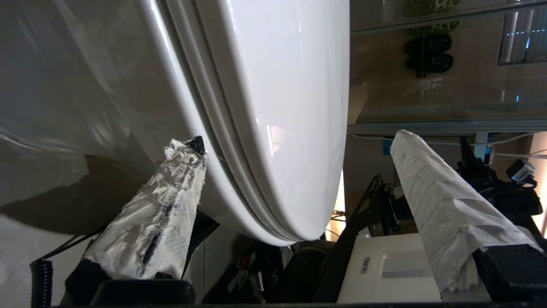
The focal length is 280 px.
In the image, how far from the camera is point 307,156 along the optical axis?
11.33 inches

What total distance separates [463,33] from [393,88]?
43.5 cm

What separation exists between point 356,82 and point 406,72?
0.962ft

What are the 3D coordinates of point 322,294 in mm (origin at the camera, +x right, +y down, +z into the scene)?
(73, 213, 430)

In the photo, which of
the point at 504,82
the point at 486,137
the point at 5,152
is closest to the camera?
the point at 5,152

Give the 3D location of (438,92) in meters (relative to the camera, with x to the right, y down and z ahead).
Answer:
(0.945, -0.379, 1.601)

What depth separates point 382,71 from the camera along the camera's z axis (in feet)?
5.605

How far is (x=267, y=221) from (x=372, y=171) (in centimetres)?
133.2

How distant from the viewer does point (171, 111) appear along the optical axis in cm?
19.2

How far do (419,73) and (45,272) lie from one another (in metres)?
1.819

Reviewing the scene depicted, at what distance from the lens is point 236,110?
0.614ft

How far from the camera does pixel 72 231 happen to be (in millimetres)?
488

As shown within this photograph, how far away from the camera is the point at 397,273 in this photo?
16.37 inches

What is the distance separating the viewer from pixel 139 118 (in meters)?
0.213

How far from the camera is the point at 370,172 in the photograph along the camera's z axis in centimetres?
149.4

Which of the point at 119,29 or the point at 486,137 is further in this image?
the point at 486,137

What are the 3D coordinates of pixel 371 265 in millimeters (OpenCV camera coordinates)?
(157, 177, 454)

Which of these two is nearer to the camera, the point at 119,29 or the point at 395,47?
the point at 119,29

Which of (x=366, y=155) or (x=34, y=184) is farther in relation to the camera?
(x=366, y=155)

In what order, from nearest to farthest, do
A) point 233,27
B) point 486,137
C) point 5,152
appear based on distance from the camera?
point 233,27
point 5,152
point 486,137

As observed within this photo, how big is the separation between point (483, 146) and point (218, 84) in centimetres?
139.7

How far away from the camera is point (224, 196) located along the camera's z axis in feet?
0.764

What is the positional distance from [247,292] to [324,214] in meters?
0.397
